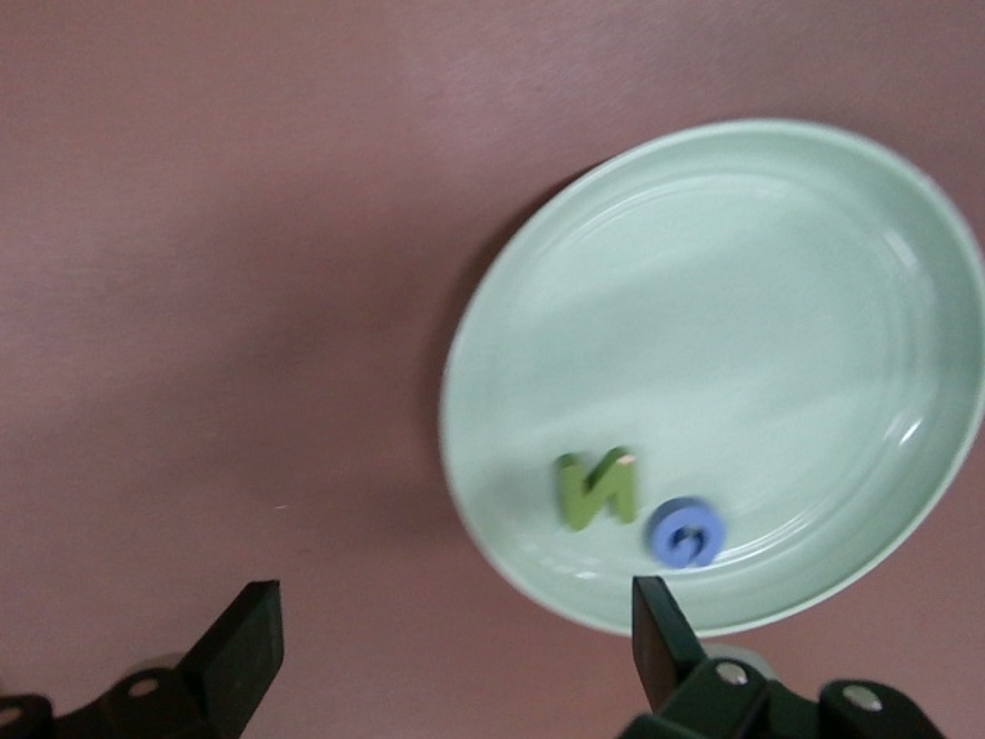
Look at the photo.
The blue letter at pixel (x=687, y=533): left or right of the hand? Going by the photo, right.
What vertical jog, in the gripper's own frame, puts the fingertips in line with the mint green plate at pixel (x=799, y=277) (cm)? Go 8.8 centimeters up.
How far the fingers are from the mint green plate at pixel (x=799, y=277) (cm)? Something like 16.5 centimeters.
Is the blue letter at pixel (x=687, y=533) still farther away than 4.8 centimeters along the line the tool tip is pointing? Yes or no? yes
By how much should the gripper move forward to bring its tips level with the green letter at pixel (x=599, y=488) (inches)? 3.0 inches more.
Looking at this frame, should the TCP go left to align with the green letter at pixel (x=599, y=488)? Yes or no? no
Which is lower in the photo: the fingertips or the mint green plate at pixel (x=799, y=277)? In the photo, the fingertips appear lower than the mint green plate at pixel (x=799, y=277).
